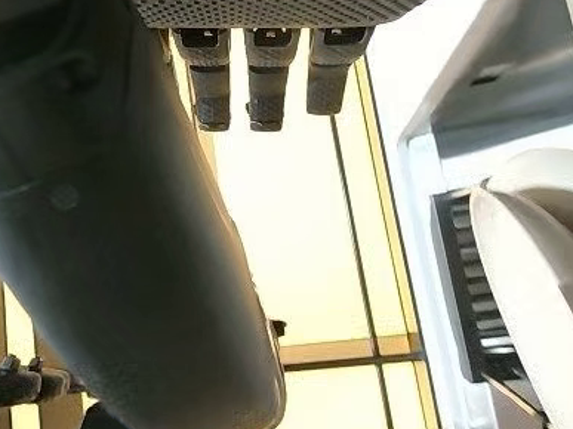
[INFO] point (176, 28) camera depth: 10.9 cm
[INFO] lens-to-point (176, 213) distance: 5.9 cm
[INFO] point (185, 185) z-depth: 6.0 cm
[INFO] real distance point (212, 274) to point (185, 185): 1.5 cm
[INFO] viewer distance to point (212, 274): 6.6 cm
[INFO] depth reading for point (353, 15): 8.7 cm
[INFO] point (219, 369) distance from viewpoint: 7.3 cm
